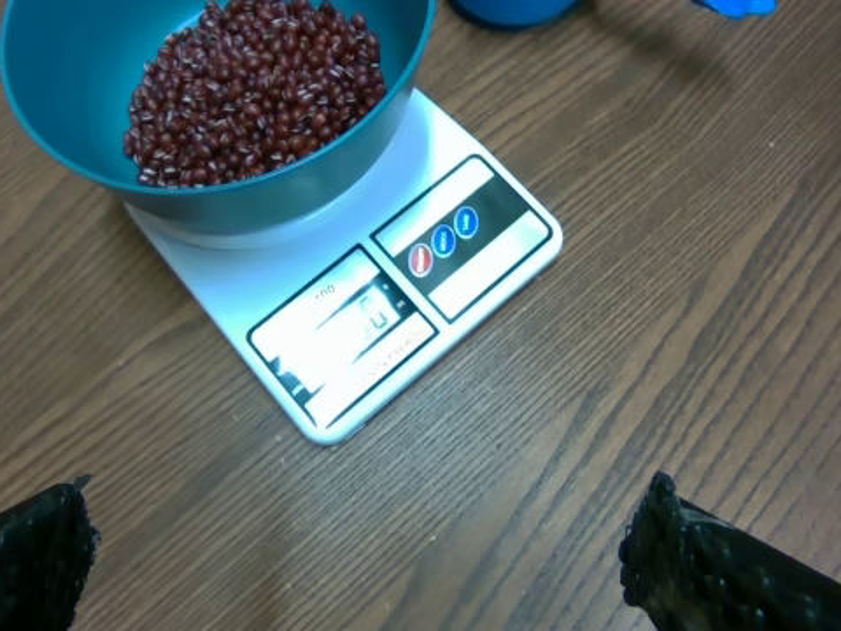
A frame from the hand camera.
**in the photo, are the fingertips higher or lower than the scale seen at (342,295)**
lower

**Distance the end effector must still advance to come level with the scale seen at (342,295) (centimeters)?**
16.5 cm

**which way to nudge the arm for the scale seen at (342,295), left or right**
left

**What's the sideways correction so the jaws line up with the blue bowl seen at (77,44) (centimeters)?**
left 12.9 cm

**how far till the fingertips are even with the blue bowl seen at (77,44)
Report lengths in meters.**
0.205 m

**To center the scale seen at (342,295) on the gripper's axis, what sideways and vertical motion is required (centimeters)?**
left 1.2 cm / down 3.2 cm

